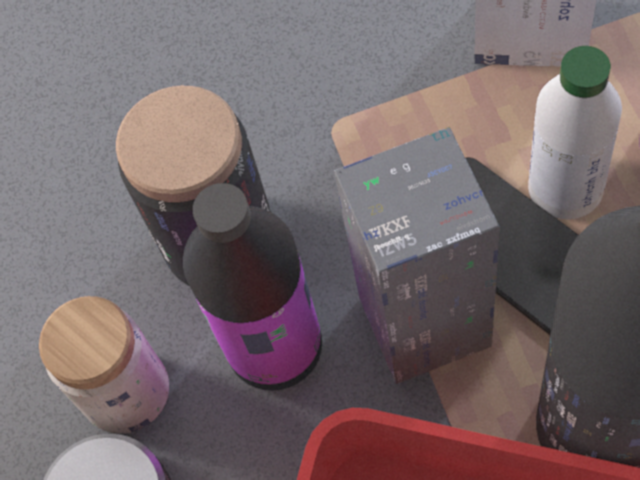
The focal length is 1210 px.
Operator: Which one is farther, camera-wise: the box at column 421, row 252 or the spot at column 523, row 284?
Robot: spot at column 523, row 284
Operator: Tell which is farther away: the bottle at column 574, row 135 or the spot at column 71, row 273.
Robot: spot at column 71, row 273
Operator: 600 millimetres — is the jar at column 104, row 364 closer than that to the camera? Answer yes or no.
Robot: no
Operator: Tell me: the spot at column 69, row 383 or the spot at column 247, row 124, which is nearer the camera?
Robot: spot at column 69, row 383
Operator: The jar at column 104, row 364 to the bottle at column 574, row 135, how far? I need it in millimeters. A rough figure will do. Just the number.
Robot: 327
